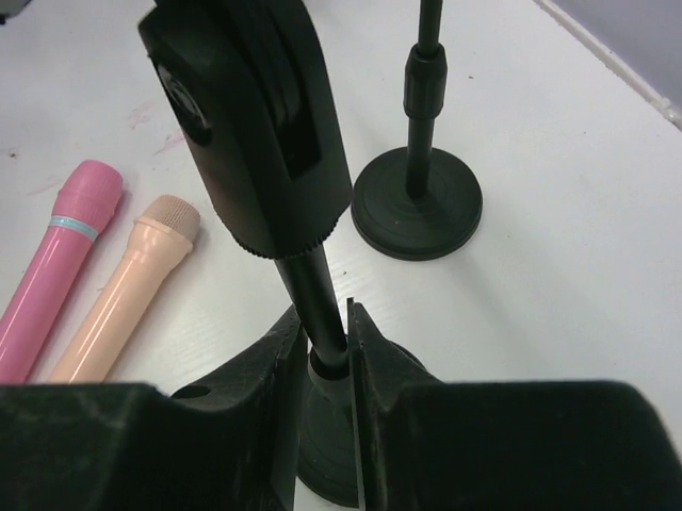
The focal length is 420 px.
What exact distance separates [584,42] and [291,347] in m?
0.486

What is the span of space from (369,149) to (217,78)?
0.347 metres

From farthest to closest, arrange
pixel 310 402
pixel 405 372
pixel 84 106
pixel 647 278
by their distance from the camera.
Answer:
pixel 84 106 → pixel 647 278 → pixel 310 402 → pixel 405 372

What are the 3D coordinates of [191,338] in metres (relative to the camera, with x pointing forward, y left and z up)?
(0.328, 0.120, -0.063)

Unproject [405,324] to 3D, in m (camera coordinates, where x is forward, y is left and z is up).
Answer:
(0.314, -0.046, -0.050)

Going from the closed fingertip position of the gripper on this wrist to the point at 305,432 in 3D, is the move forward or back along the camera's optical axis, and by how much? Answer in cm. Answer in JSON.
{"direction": "forward", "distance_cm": 12.6}

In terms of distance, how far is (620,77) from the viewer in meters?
0.406

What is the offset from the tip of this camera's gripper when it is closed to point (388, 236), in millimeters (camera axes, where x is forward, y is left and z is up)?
(185, -42, 36)

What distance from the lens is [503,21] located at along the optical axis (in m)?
0.461

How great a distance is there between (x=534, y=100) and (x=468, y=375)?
0.908 feet

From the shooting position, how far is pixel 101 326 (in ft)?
1.001

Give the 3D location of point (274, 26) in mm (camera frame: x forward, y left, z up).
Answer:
(63, 10, 35)

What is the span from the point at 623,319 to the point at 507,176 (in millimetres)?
146

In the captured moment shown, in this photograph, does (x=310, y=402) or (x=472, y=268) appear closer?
(x=310, y=402)

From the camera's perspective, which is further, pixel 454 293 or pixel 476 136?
pixel 476 136

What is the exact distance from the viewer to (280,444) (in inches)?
3.96

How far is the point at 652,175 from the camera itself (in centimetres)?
35.0

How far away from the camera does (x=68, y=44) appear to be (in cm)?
53.3

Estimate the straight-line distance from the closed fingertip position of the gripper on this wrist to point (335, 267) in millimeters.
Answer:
194

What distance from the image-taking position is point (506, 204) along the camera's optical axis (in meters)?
0.351

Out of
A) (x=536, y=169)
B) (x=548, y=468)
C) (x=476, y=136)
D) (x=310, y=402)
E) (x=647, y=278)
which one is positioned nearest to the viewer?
(x=548, y=468)

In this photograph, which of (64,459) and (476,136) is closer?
(64,459)

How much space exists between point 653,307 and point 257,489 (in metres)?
0.327

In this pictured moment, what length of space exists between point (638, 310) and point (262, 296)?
11.07 inches

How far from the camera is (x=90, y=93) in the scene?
0.482 m

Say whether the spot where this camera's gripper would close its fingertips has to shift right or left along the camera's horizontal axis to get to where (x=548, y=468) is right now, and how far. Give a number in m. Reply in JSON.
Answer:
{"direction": "right", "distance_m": 0.021}

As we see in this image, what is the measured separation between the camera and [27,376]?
0.324 m
